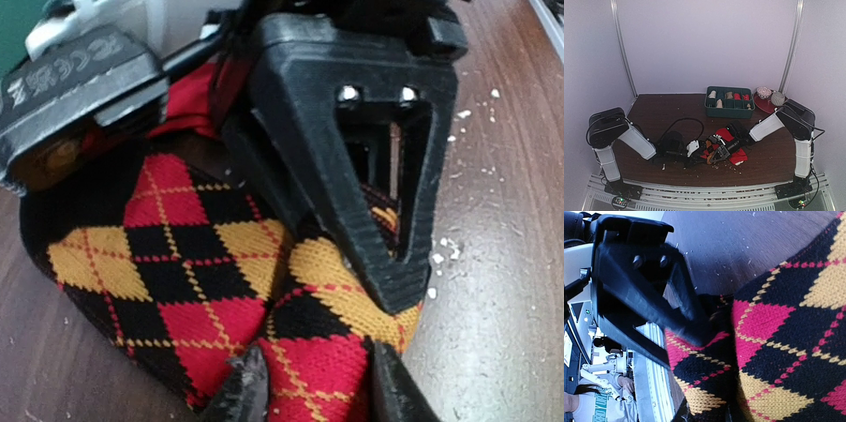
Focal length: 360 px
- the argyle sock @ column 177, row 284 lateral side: left
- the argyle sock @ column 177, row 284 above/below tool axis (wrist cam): 0.5 cm up
